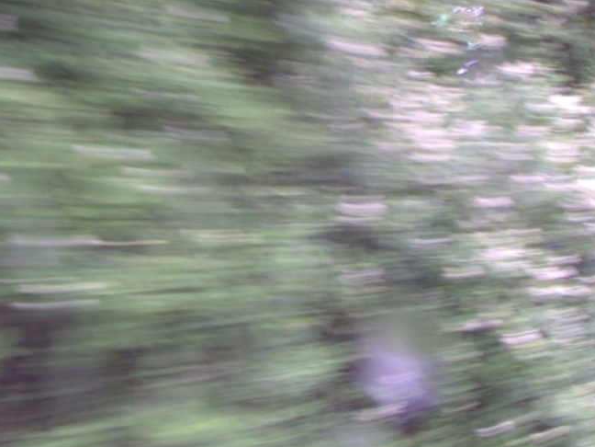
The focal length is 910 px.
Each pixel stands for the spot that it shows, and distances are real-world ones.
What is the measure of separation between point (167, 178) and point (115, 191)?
28 centimetres

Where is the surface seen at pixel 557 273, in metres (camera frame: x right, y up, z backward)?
(1.17, -0.22, -4.11)

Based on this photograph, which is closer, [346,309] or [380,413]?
[346,309]

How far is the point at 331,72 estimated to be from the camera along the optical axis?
3336 mm

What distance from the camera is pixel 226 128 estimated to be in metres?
2.95

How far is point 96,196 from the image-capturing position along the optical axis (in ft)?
7.75

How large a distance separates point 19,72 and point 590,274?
270 centimetres

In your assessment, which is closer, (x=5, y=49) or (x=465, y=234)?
(x=5, y=49)

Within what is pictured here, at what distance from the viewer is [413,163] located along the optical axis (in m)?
3.80

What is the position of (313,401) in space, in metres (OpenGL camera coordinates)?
(0.07, -0.70, -3.68)

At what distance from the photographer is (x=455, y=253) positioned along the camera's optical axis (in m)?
3.54

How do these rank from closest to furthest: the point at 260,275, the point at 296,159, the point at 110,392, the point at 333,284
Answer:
the point at 260,275 < the point at 110,392 < the point at 333,284 < the point at 296,159

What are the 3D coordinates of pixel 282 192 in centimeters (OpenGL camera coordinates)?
(-5, 10, -328)

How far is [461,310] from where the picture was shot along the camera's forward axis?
12.2 feet

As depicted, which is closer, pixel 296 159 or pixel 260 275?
pixel 260 275

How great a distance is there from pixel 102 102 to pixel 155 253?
467 millimetres

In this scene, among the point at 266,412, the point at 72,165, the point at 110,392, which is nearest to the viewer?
the point at 72,165

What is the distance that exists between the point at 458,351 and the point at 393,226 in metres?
0.54

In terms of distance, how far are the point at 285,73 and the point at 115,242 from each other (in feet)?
3.97

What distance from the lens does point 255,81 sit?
314 centimetres

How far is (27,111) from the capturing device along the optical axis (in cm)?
251

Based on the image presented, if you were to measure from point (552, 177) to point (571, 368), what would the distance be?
1056mm

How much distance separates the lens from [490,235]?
12.3 feet
